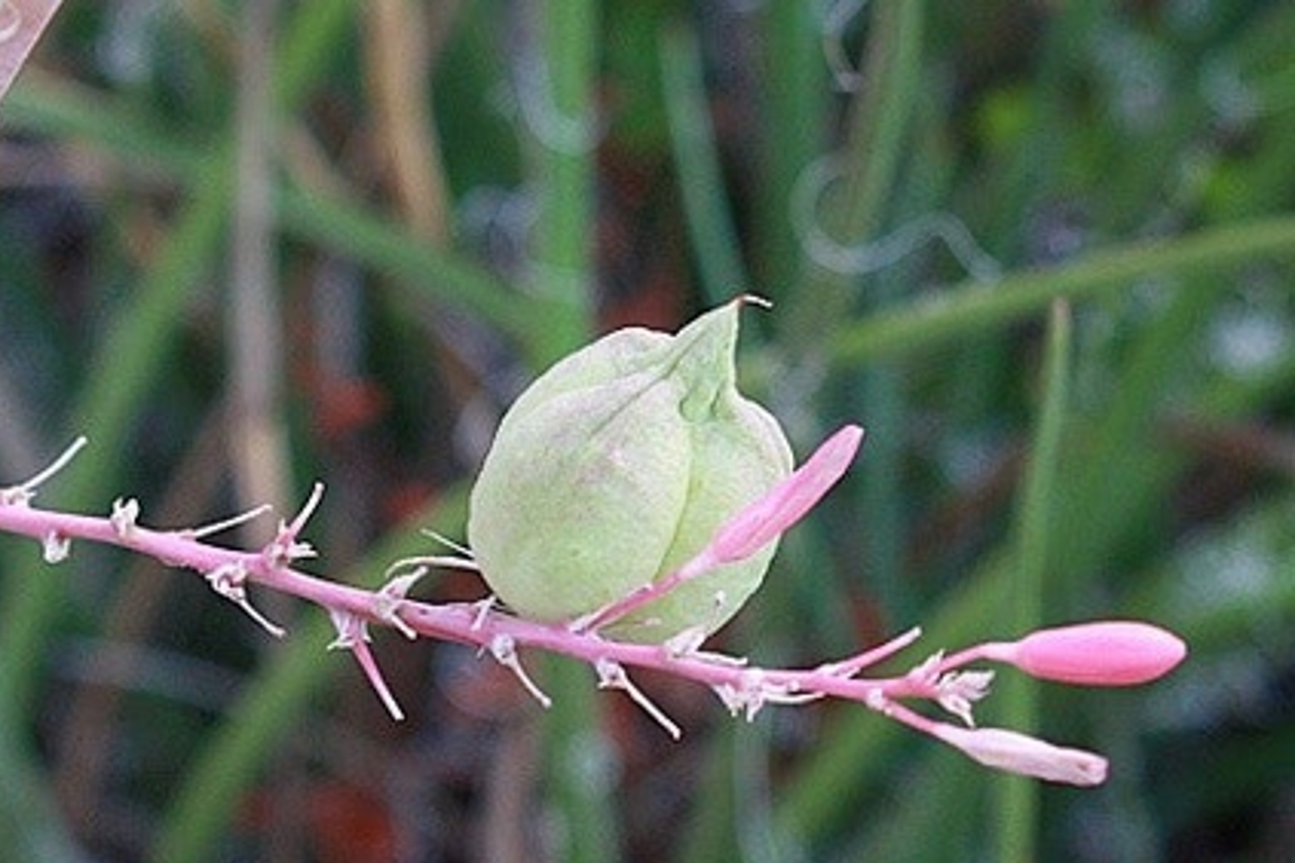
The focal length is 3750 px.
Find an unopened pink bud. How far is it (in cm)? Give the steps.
Position in the image: (1097, 653)
Opposite edges: (987, 653), (1186, 653)
Apparent size = 1186 − 987 = 199 px
True size ≈ 1.8 cm
Distance = focal length × true size ÷ apparent size = 3750 × 1.8 ÷ 199 = 33.9 cm
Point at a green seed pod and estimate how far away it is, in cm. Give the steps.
Position in the image: (626, 478)
Opposite edges: (515, 610), (739, 301)
Apparent size = √((739 − 515)² + (610 − 301)²) = 382 px
True size ≈ 3.6 cm
Distance = focal length × true size ÷ apparent size = 3750 × 3.6 ÷ 382 = 35.3 cm
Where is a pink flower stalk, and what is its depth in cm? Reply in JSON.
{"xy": [503, 638], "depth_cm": 35.1}
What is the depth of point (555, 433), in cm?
34.8
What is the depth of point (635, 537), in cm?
34.7
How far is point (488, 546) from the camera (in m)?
0.35
